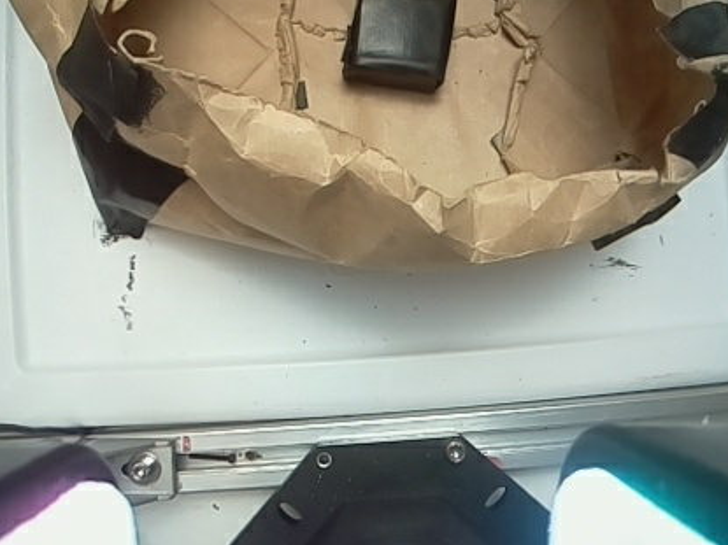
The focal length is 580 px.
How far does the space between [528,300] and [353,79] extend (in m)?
0.144

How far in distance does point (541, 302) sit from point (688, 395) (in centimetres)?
9.4

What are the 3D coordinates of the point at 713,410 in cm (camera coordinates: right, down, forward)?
(18.6, 7.4, 30.9)

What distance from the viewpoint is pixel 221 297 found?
0.958ft

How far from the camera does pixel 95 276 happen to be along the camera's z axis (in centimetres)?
28.8

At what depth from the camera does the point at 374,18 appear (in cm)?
28.1

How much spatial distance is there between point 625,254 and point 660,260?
2.0 centimetres

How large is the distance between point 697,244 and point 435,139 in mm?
151

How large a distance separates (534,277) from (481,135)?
0.255 ft

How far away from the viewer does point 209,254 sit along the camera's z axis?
0.293m

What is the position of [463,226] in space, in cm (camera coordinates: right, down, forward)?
(3.3, -1.5, 19.4)

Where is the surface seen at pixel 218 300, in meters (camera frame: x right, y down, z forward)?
(-0.074, 0.014, 0.292)

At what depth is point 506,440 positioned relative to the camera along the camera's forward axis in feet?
0.988

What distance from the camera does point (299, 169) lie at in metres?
0.185

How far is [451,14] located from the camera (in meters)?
0.286

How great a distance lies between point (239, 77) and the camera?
0.294 meters

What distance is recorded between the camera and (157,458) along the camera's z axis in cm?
28.9

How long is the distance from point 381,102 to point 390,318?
110 millimetres
